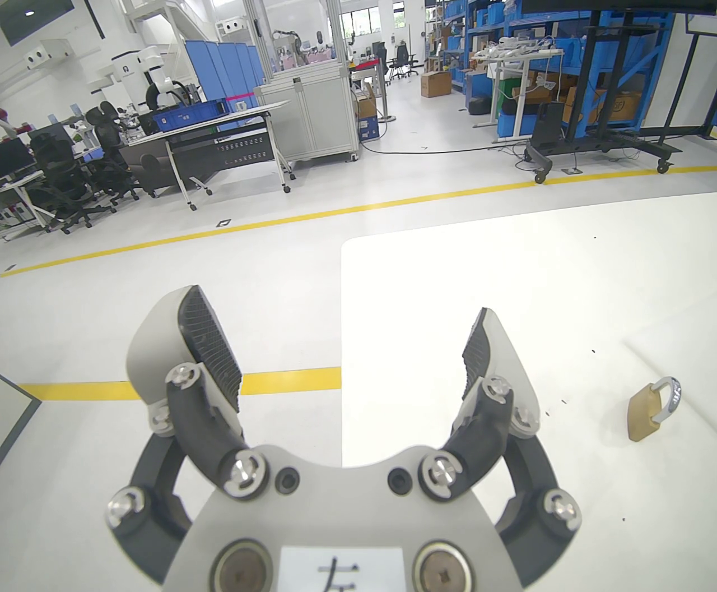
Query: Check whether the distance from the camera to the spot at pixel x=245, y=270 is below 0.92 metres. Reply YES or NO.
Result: NO
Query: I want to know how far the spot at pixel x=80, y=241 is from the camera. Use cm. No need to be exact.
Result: 294 centimetres
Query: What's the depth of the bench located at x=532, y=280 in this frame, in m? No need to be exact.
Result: 0.37 metres
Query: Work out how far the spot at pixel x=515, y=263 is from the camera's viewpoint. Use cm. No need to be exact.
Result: 40 centimetres
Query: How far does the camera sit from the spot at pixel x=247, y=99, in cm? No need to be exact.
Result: 278 centimetres
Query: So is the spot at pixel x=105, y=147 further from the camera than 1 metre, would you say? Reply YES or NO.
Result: YES
